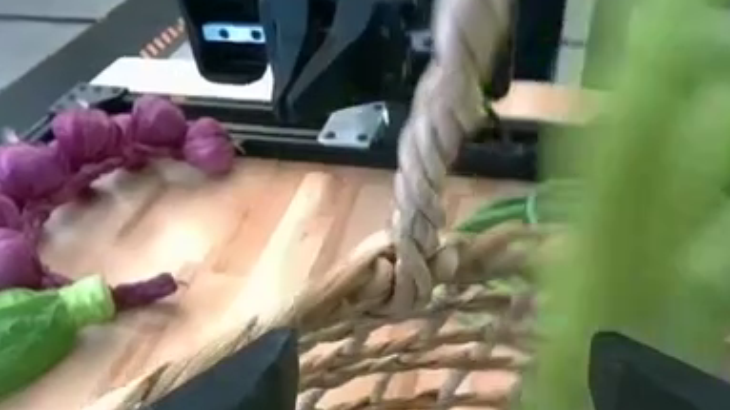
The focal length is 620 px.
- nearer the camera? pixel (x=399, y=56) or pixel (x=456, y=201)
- That's pixel (x=399, y=56).
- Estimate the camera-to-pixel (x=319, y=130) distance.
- Roughly 23.4 in.
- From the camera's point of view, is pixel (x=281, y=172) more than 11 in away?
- yes
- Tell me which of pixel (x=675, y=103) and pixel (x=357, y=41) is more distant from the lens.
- I'd go with pixel (x=357, y=41).
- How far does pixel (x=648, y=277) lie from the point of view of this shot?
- Close to 5.1 in.
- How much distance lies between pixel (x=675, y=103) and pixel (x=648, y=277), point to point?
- About 1.4 in apart.
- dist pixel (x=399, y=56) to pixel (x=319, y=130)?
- approx 10.7 in
